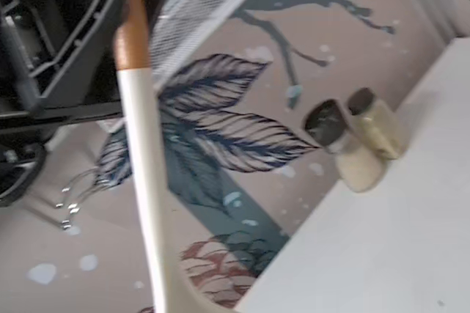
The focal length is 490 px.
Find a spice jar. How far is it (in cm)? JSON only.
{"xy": [325, 123], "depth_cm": 69.7}
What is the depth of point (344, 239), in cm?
70.4
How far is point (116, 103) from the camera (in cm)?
26.4
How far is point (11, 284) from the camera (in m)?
0.692
